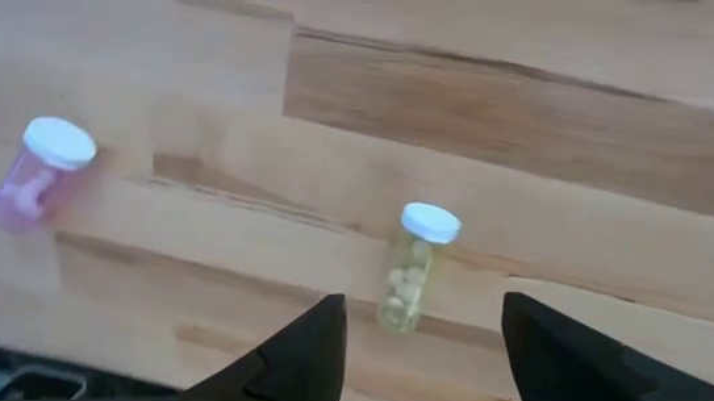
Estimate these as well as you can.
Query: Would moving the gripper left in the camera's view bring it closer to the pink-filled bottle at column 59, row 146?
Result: Yes.
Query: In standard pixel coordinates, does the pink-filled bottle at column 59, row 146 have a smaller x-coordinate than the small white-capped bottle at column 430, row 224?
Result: Yes.
